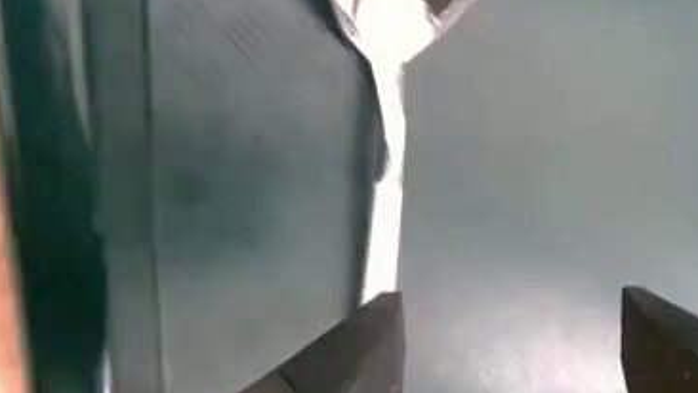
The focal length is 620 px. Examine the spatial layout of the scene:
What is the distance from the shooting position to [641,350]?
0.088m

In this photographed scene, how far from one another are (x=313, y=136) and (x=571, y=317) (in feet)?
0.395

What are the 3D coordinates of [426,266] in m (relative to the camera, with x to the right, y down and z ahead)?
(0.019, 0.017, 0.147)

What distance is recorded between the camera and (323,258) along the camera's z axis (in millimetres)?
128

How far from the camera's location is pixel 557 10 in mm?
146

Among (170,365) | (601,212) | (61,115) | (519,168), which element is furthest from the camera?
(601,212)

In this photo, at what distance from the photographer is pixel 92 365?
4.17 inches

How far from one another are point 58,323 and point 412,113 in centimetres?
7.4

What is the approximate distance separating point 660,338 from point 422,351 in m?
0.081

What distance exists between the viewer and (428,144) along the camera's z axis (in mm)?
137

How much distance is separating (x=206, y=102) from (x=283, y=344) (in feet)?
0.171

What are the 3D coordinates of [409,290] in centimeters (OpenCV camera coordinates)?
(1.5, 2.2, 14.6)

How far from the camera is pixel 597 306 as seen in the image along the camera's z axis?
20.1 centimetres

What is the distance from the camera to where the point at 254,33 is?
0.106 meters

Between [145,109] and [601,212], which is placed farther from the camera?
[601,212]

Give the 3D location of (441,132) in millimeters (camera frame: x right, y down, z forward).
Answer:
(21, -14, 137)

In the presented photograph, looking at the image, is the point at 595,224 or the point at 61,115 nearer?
the point at 61,115

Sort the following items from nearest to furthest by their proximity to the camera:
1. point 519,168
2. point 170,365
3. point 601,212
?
point 170,365
point 519,168
point 601,212

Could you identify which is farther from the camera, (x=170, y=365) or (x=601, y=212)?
(x=601, y=212)

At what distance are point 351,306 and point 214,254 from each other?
0.035 meters

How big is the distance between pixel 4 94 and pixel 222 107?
0.099 ft

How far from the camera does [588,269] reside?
0.189 meters

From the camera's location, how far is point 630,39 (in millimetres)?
166
